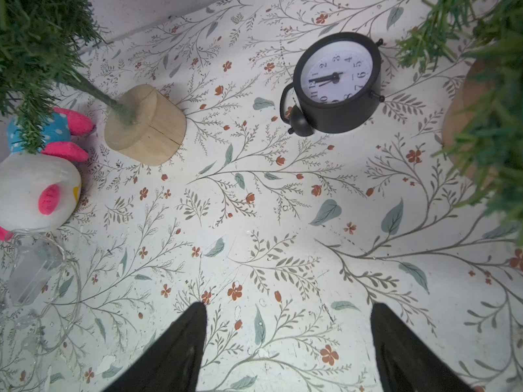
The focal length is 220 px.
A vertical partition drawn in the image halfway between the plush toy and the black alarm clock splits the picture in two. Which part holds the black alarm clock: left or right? right
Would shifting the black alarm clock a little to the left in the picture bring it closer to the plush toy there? yes
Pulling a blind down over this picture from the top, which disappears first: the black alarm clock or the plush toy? the black alarm clock
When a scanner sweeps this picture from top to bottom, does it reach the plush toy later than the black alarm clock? yes
